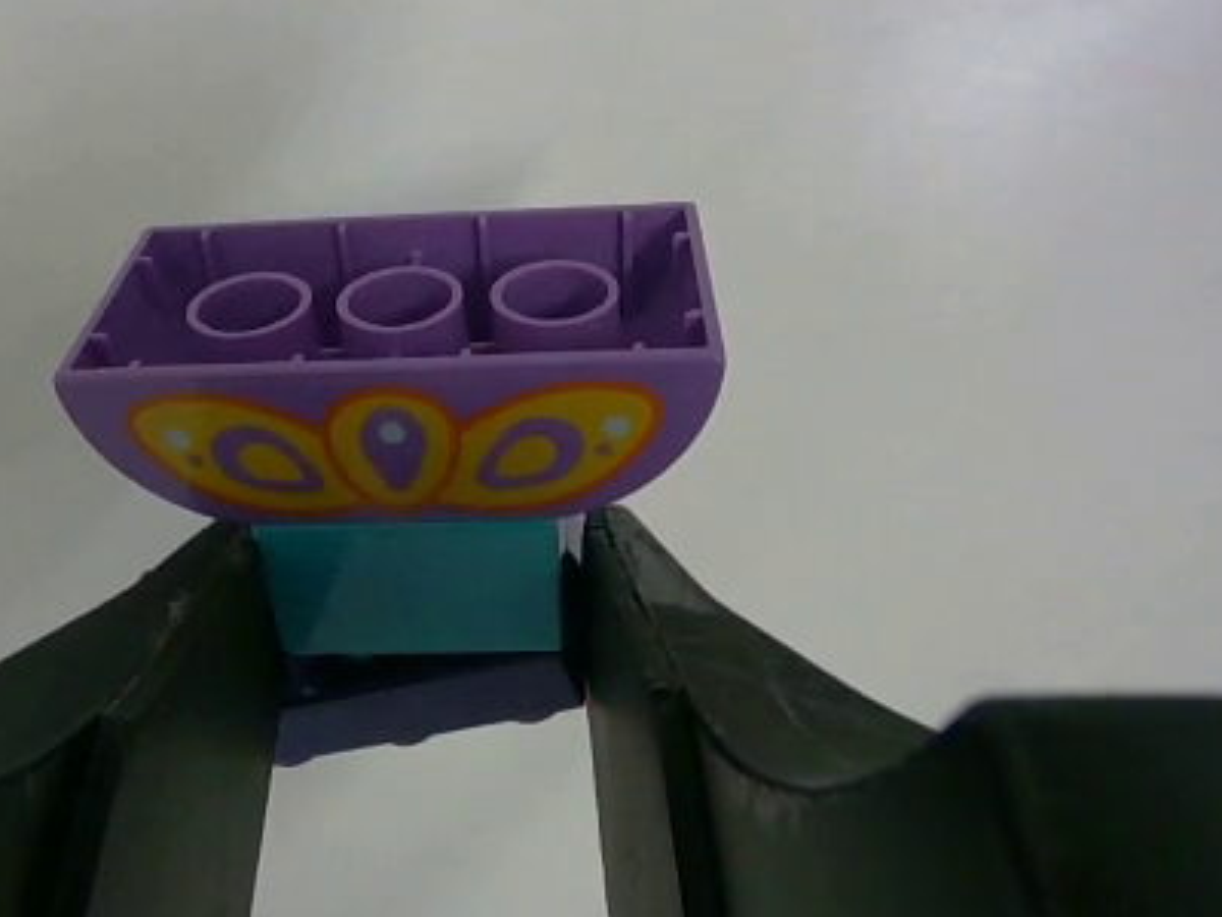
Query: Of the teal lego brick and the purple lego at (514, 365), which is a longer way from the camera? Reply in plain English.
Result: The teal lego brick is the more distant one.
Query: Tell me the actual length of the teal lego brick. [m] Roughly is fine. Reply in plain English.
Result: Around 0.03 meters long.
